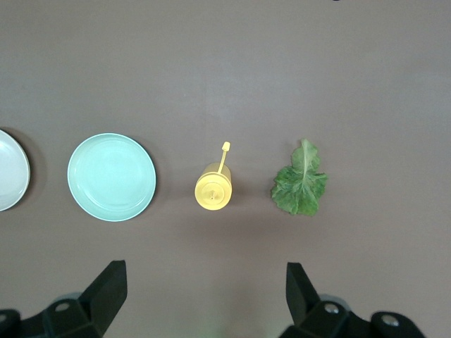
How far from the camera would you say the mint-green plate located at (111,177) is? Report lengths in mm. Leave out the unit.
617
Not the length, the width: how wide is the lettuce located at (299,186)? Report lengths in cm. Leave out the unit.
10.5
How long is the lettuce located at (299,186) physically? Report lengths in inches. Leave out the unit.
5.9
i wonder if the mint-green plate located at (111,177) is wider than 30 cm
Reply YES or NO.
NO
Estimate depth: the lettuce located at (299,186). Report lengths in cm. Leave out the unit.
59.9
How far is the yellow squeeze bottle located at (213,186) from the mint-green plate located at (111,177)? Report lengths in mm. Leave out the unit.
294
